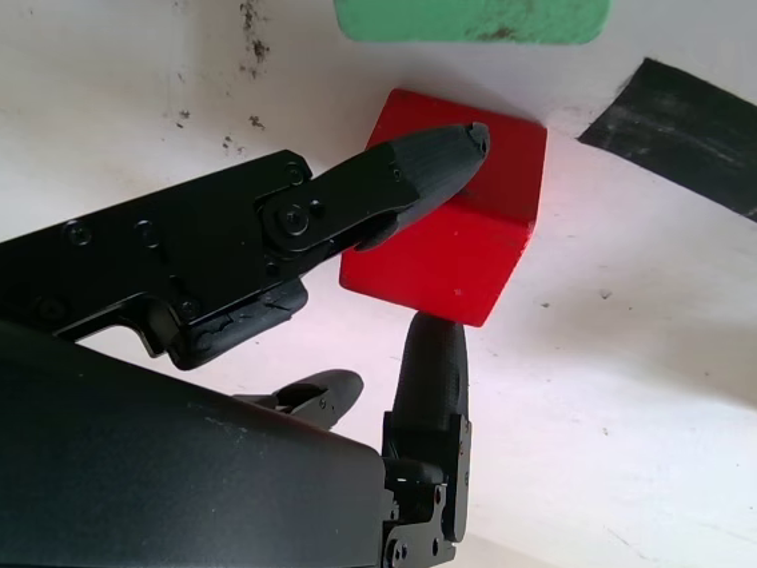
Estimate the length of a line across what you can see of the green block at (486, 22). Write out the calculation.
Real size ≈ 4.6 cm
Edges: (339, 22), (604, 22)
Apparent size = 604 - 339 = 265 px
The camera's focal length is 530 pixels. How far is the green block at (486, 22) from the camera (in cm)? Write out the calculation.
Distance from the camera = focal length * real size / apparent size = 530 * 4.6 / 265 = 9.2 cm
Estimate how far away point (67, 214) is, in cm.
29.0
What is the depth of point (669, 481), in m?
0.35
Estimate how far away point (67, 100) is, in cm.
21.3
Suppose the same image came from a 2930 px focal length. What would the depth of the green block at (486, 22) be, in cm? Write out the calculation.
Distance from the camera = focal length * real size / apparent size = 2930 * 4.6 / 265 = 50.9 cm
